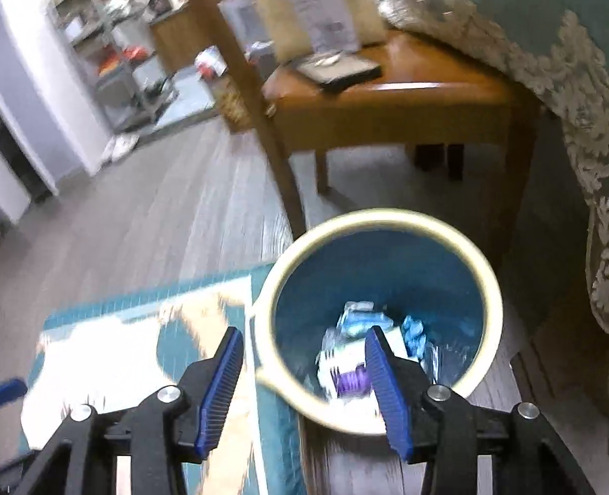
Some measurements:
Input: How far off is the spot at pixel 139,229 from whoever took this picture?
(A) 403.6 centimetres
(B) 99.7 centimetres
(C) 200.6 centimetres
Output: B
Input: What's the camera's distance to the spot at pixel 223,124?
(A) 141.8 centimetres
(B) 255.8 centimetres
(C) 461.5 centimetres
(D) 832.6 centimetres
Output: A
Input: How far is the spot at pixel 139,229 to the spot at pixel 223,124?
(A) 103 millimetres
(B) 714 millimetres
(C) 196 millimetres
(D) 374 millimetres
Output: B
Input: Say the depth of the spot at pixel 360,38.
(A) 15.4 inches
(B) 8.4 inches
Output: A
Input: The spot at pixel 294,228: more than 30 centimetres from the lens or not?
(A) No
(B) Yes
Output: B
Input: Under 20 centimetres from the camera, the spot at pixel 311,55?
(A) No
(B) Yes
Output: A
